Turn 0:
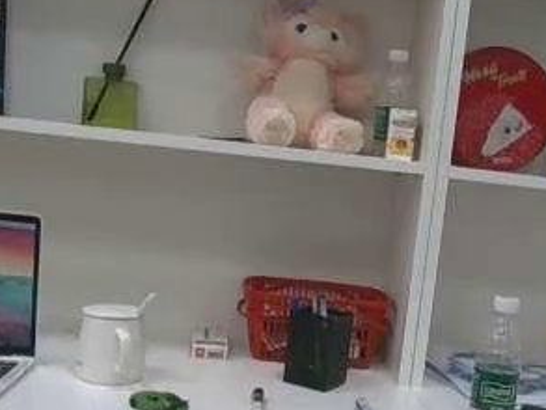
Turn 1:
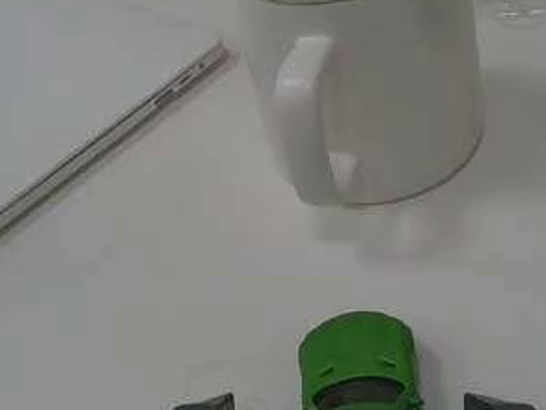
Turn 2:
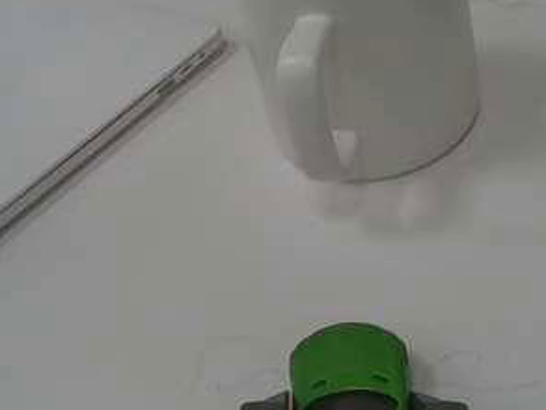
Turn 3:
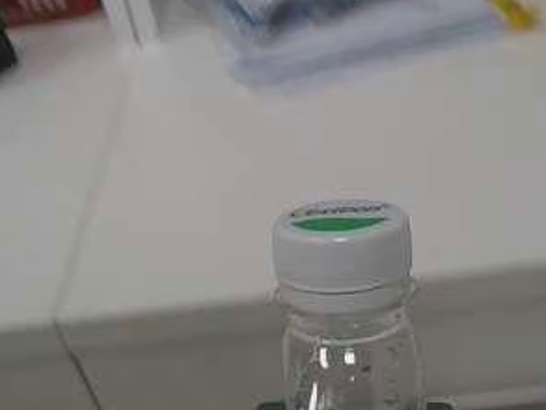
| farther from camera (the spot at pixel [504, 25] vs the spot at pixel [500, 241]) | spot at pixel [504, 25] |
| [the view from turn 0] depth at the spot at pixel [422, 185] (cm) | 108.0 |
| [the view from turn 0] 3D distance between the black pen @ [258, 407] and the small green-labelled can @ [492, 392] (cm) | 30.0 |
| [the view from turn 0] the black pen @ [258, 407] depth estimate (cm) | 92.9 |
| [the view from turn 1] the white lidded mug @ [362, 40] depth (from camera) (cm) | 24.1 |
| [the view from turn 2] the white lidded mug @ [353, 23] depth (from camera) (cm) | 25.0 |
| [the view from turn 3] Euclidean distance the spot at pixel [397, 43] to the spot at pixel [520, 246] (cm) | 24.5 |
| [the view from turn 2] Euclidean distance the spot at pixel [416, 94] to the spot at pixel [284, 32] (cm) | 5.5 |
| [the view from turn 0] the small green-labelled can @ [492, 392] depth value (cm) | 89.8 |
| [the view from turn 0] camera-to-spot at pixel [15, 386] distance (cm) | 92.5 |
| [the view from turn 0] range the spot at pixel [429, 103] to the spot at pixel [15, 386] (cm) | 69.7 |
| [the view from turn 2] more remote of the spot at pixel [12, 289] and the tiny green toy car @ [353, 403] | spot at pixel [12, 289] |
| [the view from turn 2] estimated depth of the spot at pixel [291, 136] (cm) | 25.3 |
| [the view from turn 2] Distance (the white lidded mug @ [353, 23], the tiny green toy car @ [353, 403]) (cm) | 12.7 |
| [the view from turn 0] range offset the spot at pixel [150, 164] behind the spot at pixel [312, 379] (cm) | 26.9 |
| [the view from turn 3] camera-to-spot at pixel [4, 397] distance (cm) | 40.7 |
